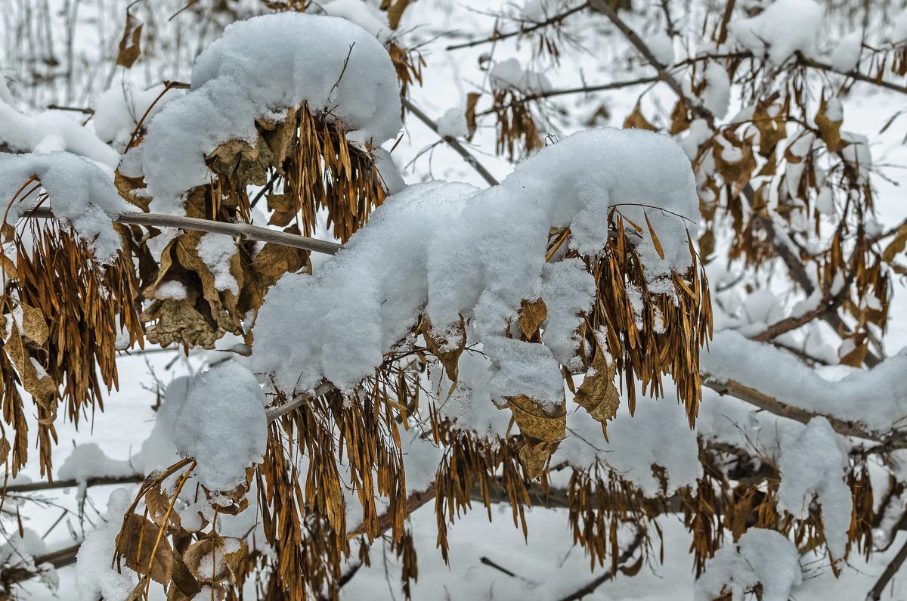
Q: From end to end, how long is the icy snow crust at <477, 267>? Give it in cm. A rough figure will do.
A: About 37 centimeters.
